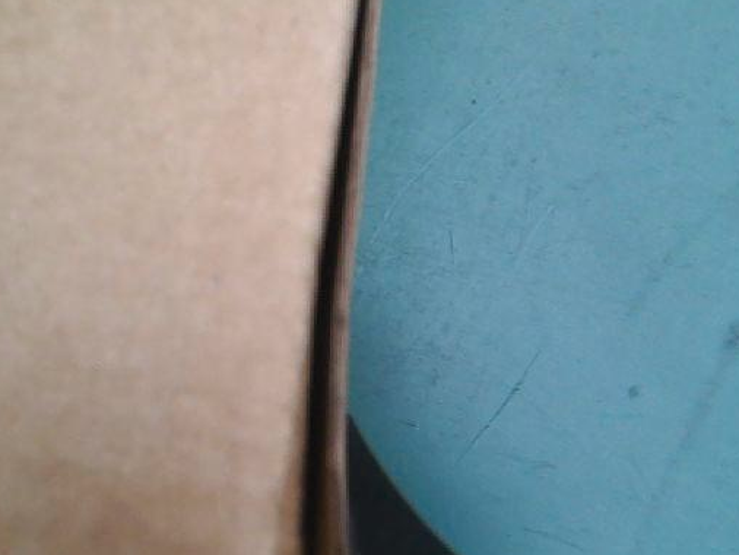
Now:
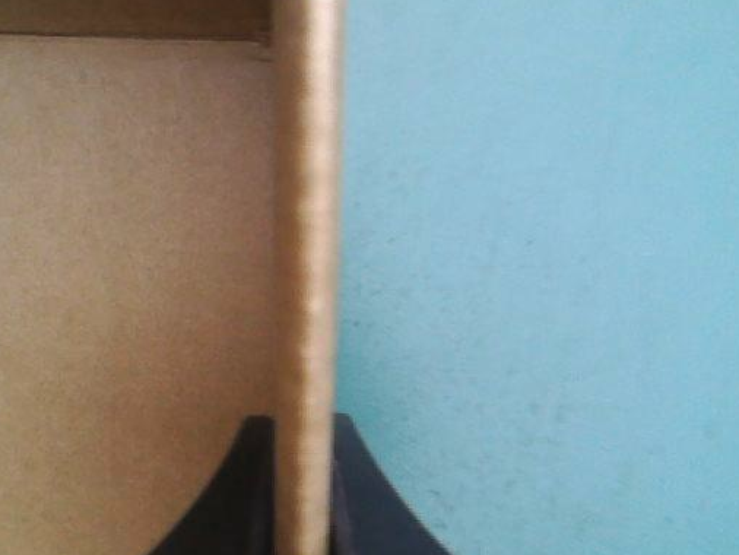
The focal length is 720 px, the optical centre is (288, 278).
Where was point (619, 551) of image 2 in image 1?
out of view
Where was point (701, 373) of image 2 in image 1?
out of view
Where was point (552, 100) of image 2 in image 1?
out of view
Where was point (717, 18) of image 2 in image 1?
out of view
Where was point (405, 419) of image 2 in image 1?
out of view
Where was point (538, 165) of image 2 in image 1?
out of view
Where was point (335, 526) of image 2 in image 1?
on the gripper
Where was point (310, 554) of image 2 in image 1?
moved
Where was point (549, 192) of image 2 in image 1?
out of view
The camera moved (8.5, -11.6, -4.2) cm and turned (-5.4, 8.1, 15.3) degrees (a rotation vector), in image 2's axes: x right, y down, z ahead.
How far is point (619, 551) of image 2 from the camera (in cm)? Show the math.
Match in image 1: out of view, so can't triangulate
Depth: about 29.3 cm
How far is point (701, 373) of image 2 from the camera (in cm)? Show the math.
Match in image 1: out of view, so can't triangulate
Depth: about 29.7 cm
